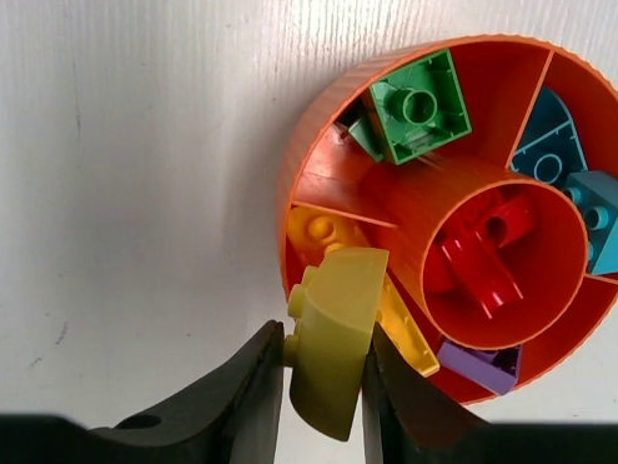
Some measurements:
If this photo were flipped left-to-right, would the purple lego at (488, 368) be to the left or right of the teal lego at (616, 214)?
Right.

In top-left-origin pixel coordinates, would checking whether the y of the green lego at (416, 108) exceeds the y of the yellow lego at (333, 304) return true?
No.

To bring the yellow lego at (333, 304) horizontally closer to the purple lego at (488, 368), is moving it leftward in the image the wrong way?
Yes.

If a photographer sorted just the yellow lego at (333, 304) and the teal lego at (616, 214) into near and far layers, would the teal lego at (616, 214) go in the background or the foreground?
The background.

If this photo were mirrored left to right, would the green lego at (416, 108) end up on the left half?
Yes.

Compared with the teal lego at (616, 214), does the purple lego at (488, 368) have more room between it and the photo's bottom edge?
No.

